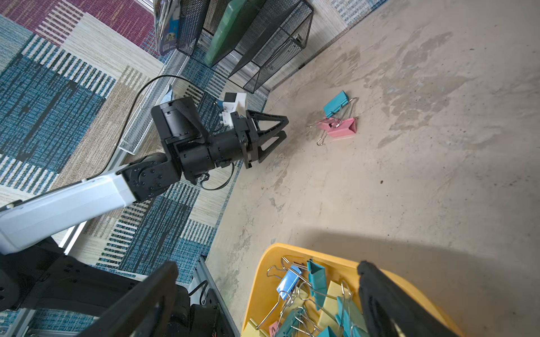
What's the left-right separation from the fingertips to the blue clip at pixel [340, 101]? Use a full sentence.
The sideways correction needed to align the end effector with the blue clip at pixel [340, 101] is 5.8 in to the right.
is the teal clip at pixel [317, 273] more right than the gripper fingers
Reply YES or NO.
YES.
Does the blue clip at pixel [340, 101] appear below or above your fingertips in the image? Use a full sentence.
In the image, the blue clip at pixel [340, 101] is above the fingertips.
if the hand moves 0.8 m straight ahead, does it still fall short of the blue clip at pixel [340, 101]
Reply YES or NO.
NO.
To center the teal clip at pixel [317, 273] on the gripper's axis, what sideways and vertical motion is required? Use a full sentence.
The gripper should go 2.5 in to the right and 5.2 in down.
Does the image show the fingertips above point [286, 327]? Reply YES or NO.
YES.
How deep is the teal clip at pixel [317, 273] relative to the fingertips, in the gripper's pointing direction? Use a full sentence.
The forward distance from the fingertips along the gripper's pointing direction to the teal clip at pixel [317, 273] is 3.8 in.
